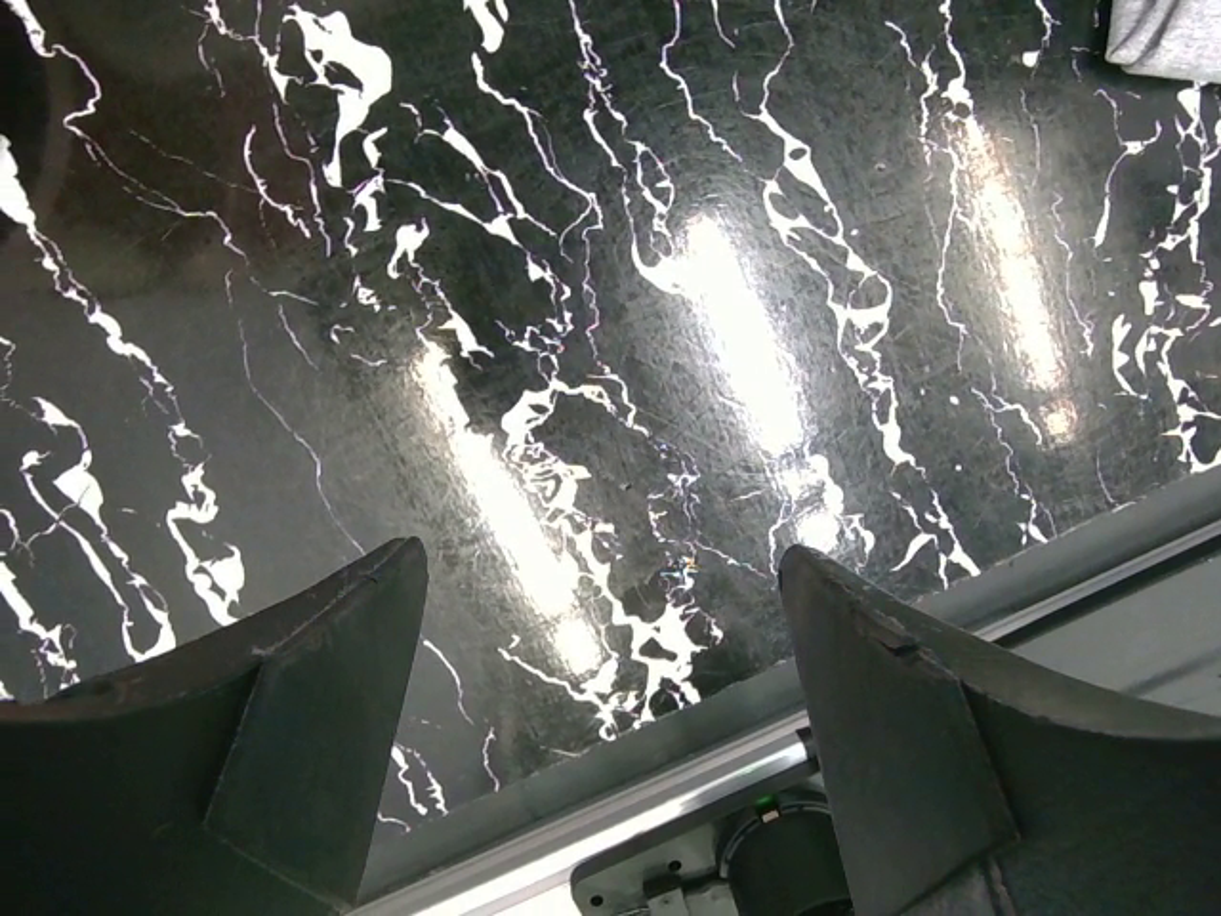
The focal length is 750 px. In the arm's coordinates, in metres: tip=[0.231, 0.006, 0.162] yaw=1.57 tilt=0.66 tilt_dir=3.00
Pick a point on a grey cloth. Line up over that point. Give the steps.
Grey cloth: at (1168, 39)
Going straight down, the gripper lands at: (566, 432)
Offset right in the image ≈ 0.215 m
Offset up in the image ≈ 0.145 m
Image right, in the arm's axes = (cos(yaw), sin(yaw)) = (cos(1.57), sin(1.57)) = (0.001, 1.000)
Image up, in the arm's axes = (-sin(yaw), cos(yaw)) = (-1.000, 0.001)
Move = offset right × image right + offset up × image up = 0.215 × (0.001, 1.000) + 0.145 × (-1.000, 0.001) = (-0.145, 0.215) m
Target = tip + move = (0.231, 0.006) + (-0.145, 0.215) = (0.086, 0.221) m
Length of the move = √((-0.145)² + 0.215²) = 0.259 m
Lined up to begin with (within 0.02 m)? 0.259 ≥ 0.02, so no
